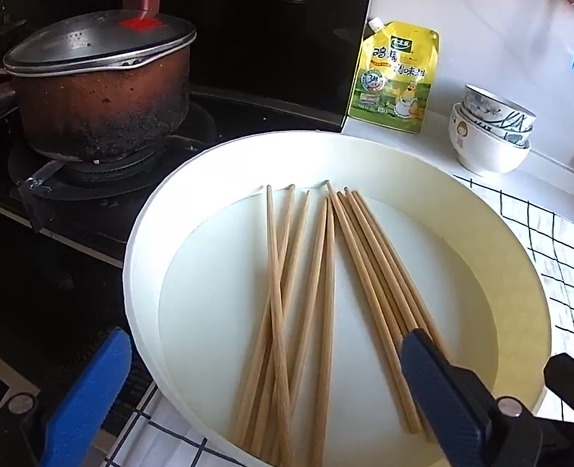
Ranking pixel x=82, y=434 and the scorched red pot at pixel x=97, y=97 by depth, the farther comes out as the scorched red pot at pixel x=97, y=97.
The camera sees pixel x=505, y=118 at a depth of 393 mm.
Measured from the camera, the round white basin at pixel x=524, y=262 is 236 mm away.
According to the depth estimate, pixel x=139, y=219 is 201 mm from the camera.
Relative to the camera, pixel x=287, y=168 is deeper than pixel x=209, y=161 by 56 mm.
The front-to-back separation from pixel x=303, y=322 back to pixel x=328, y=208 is 91 mm.
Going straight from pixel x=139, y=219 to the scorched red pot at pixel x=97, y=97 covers 119 mm.
